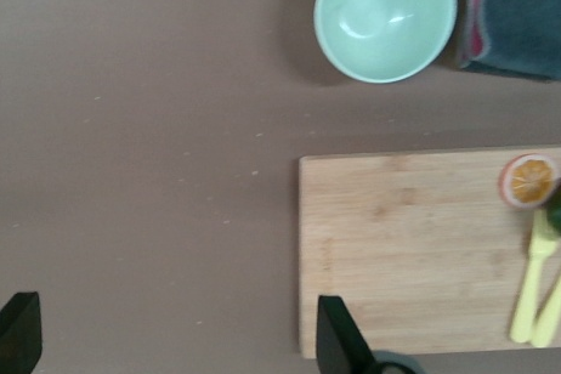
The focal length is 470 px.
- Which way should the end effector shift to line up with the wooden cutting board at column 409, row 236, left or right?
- Right.
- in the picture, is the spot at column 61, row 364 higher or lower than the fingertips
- Lower.
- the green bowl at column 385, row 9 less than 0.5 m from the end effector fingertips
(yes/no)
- Yes.
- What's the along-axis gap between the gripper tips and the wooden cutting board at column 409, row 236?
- 31.8 cm.
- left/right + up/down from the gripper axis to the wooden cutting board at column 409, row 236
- Right by 21.9 cm, down by 8.4 cm.
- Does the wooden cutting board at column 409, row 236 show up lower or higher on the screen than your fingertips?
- Higher.
